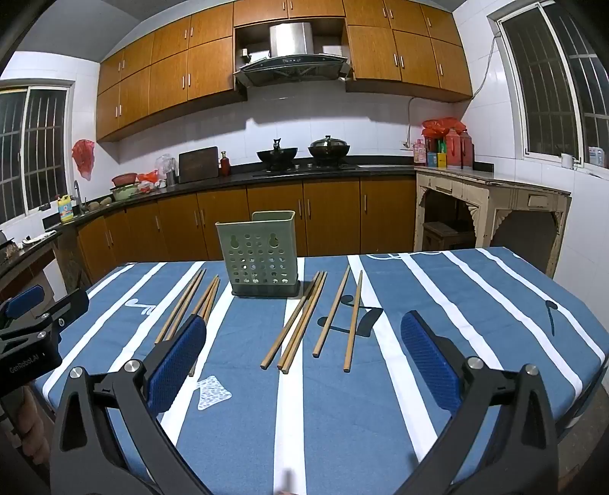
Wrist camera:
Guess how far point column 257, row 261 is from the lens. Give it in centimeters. 40.1cm
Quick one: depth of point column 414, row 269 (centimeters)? 48.1cm
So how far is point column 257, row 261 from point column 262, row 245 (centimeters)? 3.4cm
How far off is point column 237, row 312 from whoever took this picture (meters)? 0.380m
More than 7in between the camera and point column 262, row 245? yes
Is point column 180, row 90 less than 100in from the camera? yes
